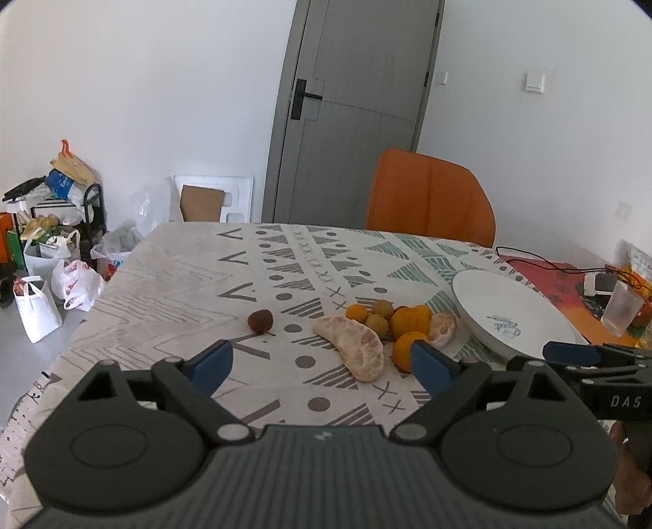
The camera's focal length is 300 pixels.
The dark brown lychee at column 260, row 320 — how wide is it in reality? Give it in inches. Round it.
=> ~1 in
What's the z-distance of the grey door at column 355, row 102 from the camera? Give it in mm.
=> ~1510 mm
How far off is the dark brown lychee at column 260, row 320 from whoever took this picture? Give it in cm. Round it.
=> ~28 cm
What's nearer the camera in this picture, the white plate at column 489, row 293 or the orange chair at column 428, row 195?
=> The white plate
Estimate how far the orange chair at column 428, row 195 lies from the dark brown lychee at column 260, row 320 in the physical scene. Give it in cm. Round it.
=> ~76 cm
